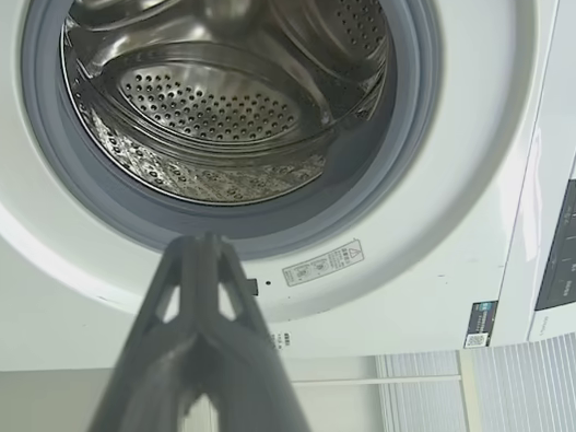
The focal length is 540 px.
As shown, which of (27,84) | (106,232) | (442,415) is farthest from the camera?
(442,415)

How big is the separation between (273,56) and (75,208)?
430 mm

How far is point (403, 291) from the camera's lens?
0.56 m

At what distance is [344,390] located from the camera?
7.132 feet

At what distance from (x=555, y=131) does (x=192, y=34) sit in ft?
1.71

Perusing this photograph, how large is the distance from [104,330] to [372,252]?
29.7cm

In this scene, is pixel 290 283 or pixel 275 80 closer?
pixel 290 283

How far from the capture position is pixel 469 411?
214.2cm

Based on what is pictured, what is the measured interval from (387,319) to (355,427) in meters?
1.77

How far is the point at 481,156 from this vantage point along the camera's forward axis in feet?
1.60

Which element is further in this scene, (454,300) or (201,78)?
(201,78)

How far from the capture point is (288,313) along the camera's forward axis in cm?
57.6

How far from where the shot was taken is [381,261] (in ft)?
1.82

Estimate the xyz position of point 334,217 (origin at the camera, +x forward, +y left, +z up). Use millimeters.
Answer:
(524, -43, -1)

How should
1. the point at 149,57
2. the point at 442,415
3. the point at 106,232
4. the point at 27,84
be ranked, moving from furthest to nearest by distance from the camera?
the point at 442,415 > the point at 149,57 > the point at 106,232 > the point at 27,84

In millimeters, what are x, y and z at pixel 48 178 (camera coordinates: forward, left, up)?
(483, 225, 35)

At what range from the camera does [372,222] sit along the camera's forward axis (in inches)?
20.82

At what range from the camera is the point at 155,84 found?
2.716 ft

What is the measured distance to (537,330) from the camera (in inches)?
23.73

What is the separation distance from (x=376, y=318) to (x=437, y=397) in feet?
5.79

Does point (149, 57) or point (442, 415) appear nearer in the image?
point (149, 57)

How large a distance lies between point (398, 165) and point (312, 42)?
0.37 metres

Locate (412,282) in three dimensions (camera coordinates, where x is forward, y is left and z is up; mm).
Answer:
(551, -120, -66)
